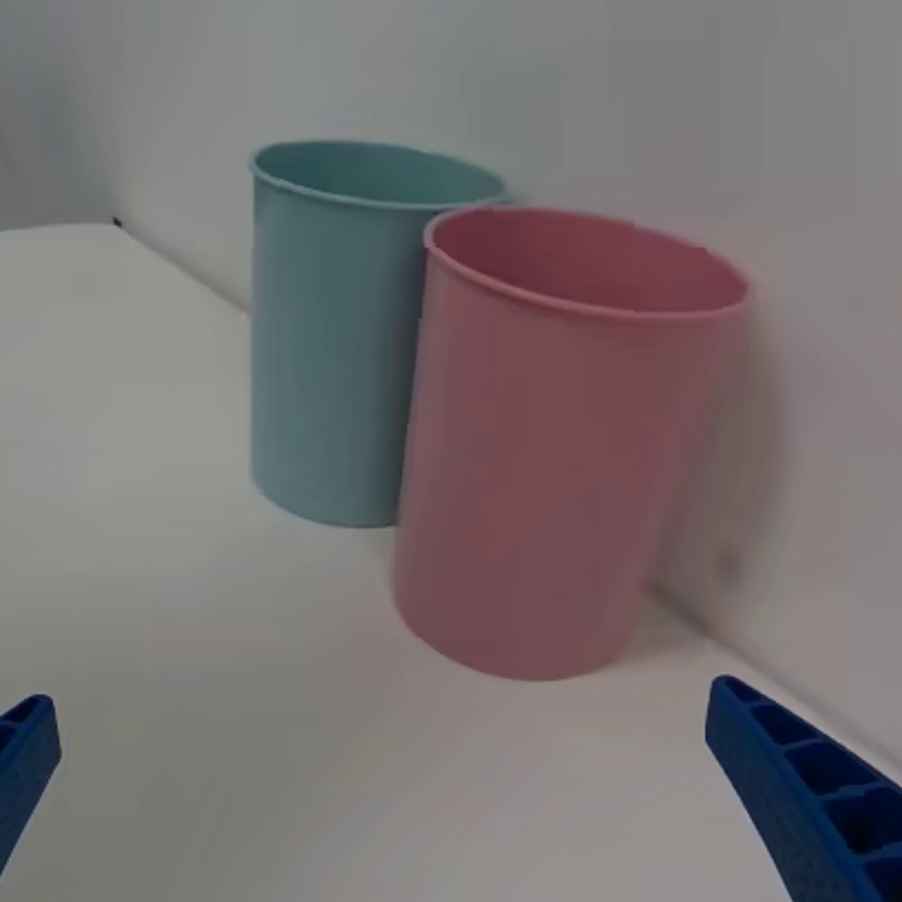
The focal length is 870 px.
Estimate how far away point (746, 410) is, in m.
0.48
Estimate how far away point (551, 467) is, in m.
0.41
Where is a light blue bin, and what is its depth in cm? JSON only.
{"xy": [348, 332], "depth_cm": 51.3}
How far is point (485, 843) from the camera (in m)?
0.39
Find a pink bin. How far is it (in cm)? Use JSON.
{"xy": [560, 441], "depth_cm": 40.4}
